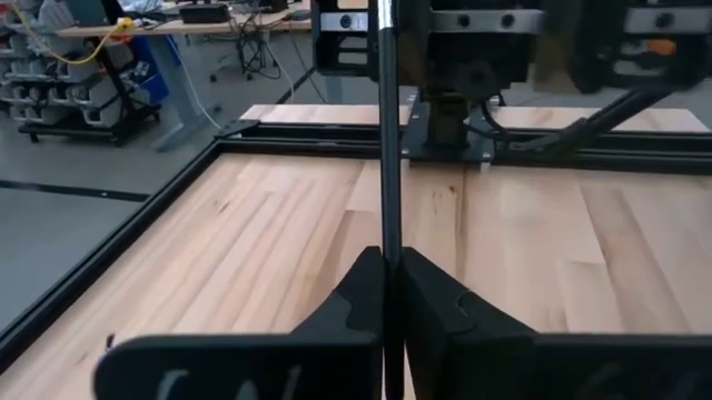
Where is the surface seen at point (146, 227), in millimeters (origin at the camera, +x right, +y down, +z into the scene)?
(-276, 31, 465)

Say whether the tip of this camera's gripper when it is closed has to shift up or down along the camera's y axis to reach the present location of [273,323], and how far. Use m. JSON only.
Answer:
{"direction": "down", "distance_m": 0.093}

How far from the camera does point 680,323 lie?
0.294 metres

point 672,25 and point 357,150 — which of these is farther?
point 357,150

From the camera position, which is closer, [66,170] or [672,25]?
[672,25]

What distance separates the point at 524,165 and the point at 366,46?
1.178ft

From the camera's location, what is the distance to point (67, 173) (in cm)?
240.1

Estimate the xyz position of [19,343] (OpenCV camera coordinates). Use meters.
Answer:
(-0.319, 0.132, 0.336)

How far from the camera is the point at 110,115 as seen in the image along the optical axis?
2.567m

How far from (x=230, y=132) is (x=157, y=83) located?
112.18 inches

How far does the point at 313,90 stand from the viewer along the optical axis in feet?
9.859

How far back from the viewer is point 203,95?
3127 mm

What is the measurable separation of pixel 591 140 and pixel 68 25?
109.49 inches

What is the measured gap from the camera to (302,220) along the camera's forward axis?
0.445 m

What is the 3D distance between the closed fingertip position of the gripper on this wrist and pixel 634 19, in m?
0.145

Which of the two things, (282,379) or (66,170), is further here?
(66,170)

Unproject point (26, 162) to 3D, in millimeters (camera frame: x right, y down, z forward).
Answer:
(-2399, -294, 2570)

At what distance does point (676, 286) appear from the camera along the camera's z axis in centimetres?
32.1

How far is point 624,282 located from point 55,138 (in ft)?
12.289

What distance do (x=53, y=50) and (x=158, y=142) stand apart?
0.759 meters

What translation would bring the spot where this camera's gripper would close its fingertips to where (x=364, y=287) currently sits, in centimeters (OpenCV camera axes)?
(-0.9, -0.1, -3.2)

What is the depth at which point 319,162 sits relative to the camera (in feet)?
1.794

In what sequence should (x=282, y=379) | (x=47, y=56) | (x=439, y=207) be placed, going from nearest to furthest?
(x=282, y=379) < (x=439, y=207) < (x=47, y=56)

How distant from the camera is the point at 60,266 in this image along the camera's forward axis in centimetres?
170.4

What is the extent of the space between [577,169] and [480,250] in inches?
8.14

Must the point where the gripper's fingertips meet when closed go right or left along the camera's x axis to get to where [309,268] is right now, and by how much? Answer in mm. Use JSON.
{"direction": "left", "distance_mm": 62}

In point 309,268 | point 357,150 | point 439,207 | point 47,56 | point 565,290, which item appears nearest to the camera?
point 565,290
